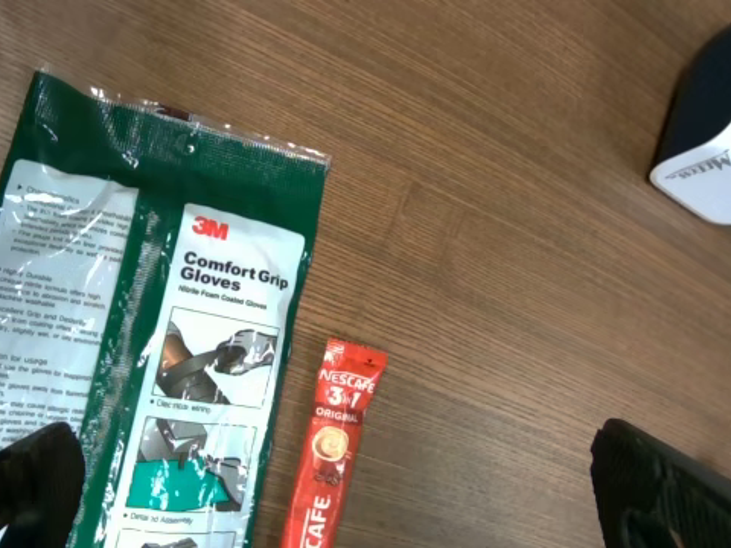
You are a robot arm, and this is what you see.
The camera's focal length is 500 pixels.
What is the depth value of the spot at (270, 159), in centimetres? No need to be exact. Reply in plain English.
The depth is 24 cm.
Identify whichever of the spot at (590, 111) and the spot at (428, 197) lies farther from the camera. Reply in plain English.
The spot at (590, 111) is more distant.
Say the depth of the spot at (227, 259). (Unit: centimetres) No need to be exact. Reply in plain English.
Roughly 22 cm.
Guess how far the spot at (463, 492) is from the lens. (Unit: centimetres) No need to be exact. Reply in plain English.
Around 28 cm.
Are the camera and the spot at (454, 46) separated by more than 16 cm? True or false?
true
